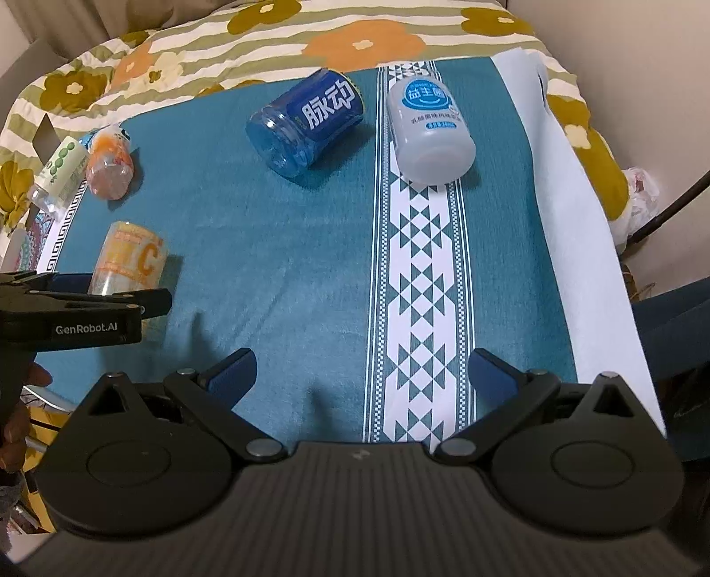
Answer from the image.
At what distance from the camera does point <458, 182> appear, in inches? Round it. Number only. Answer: 10
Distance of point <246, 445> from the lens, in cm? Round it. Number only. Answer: 6
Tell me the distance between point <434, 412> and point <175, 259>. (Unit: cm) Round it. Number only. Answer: 24
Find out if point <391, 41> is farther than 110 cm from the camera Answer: No.
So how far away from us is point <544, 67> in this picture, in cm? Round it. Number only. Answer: 26
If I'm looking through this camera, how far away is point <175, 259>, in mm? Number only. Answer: 259
